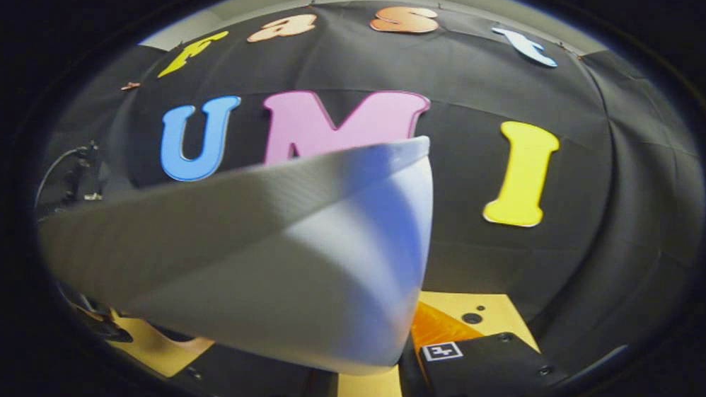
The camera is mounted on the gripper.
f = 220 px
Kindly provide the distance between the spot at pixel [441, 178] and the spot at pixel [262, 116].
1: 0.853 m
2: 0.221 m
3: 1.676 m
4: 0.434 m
4
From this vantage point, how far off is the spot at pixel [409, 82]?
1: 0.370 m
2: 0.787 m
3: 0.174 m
1
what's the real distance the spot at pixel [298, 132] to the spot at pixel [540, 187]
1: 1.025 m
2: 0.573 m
2
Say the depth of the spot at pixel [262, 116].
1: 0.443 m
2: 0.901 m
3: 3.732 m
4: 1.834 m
1
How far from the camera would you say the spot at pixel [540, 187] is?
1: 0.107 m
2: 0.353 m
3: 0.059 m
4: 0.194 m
2
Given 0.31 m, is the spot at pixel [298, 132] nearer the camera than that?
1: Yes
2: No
2
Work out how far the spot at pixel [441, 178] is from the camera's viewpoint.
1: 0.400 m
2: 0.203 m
1
